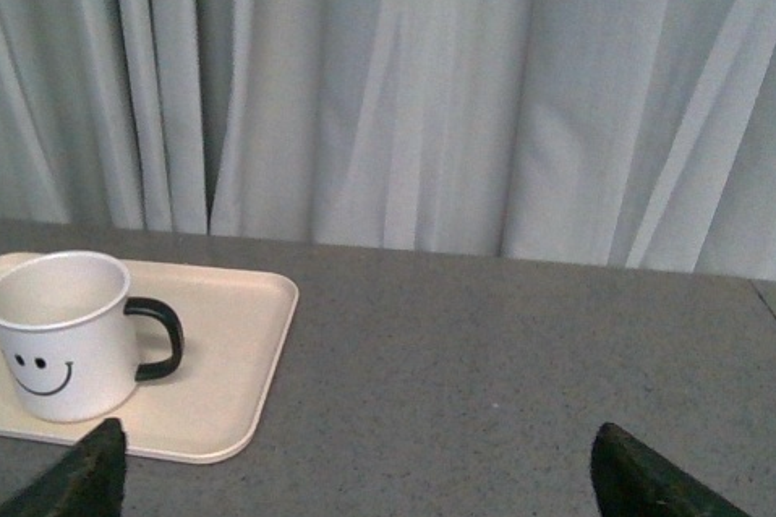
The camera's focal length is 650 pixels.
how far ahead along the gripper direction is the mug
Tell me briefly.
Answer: 0.333 m forward.
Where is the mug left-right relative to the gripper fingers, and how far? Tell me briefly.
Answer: 0.193 m to the left, approximately.
